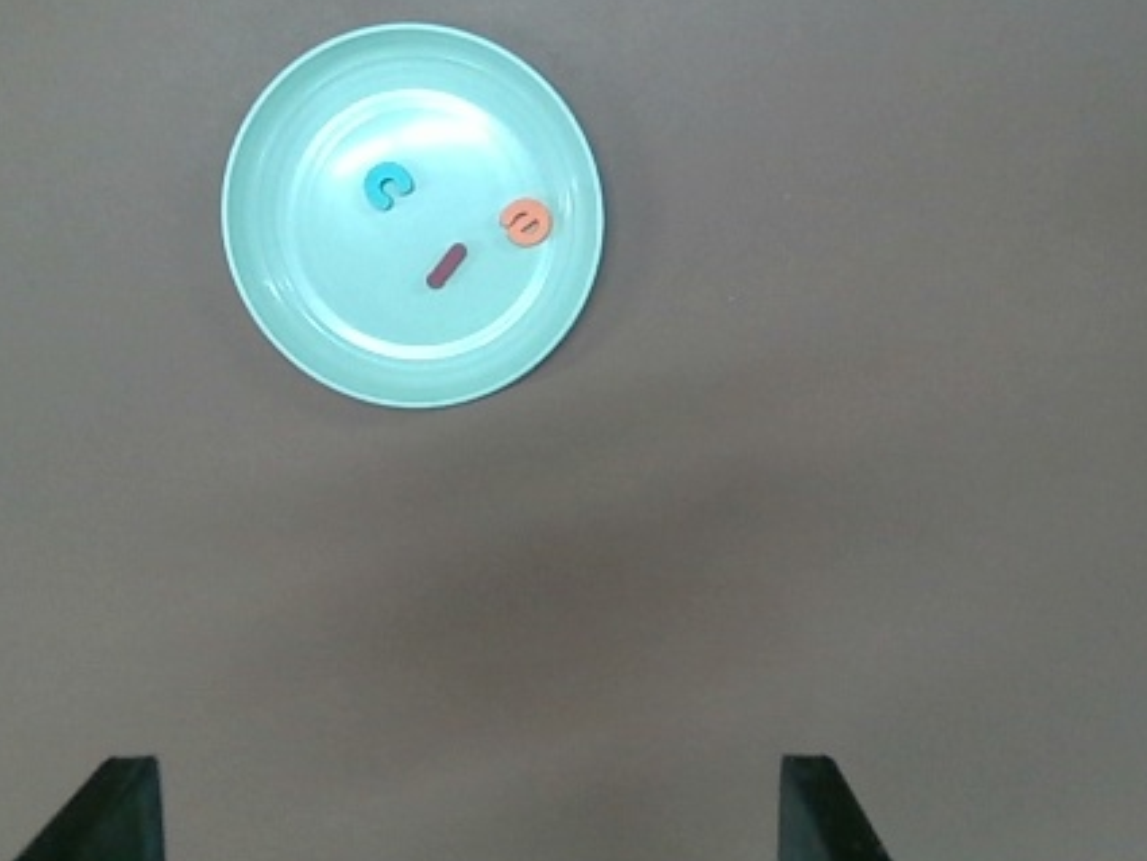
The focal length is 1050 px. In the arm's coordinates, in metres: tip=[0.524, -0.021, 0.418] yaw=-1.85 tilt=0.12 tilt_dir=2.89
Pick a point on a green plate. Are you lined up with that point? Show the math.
Green plate: pixel (346, 306)
Spot straight below the gripper: (518, 340)
Gap right in the picture ≈ -0.093 m
Gap up in the picture ≈ 0.019 m
Picture right, in the arm's axes = (cos(yaw), sin(yaw)) = (cos(-1.85), sin(-1.85)) = (-0.276, -0.961)
Picture up, in the arm's axes = (-sin(yaw), cos(yaw)) = (0.961, -0.276)
Move = gap right × picture right + gap up × picture up = -0.093 × (-0.276, -0.961) + 0.019 × (0.961, -0.276) = (0.044, 0.084) m
New position = tip + move = (0.524, -0.021) + (0.044, 0.084) = (0.568, 0.063) m
Distance to move = √(0.044² + 0.084²) = 0.095 m
Lined up (within 0.02 m)? 0.095 ≥ 0.02, so no
